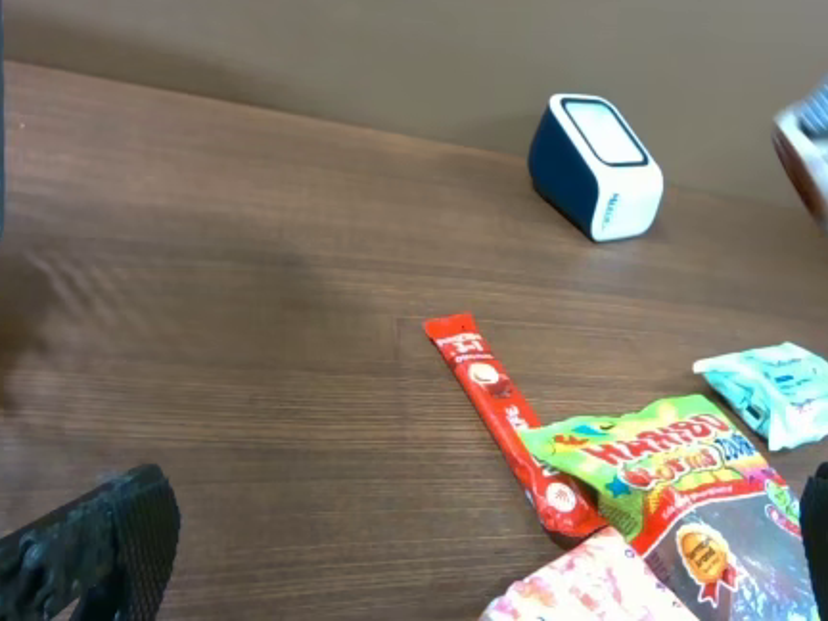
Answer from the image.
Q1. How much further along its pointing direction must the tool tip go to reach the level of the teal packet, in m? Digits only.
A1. 0.256

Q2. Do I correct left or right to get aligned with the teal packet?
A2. right

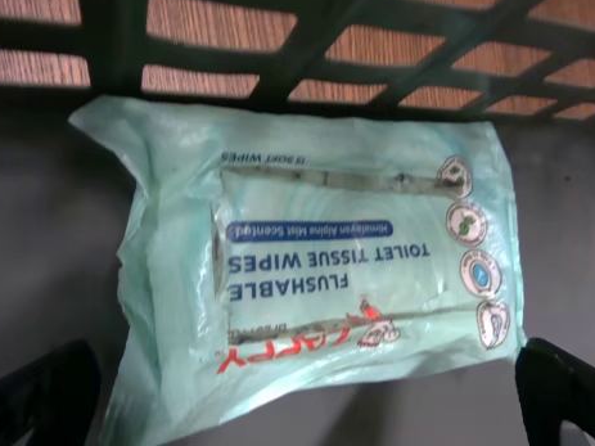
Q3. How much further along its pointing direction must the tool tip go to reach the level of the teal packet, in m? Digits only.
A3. 0.016

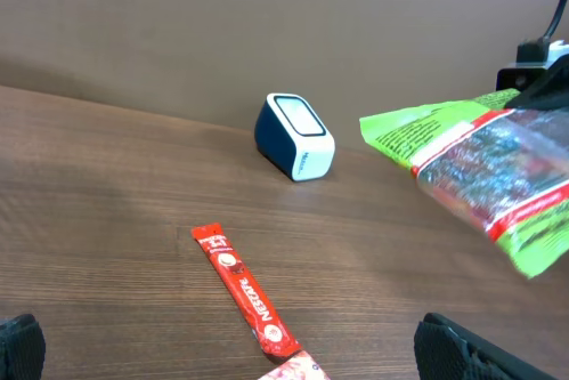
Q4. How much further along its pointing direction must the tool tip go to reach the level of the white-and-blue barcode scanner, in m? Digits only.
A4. 0.434

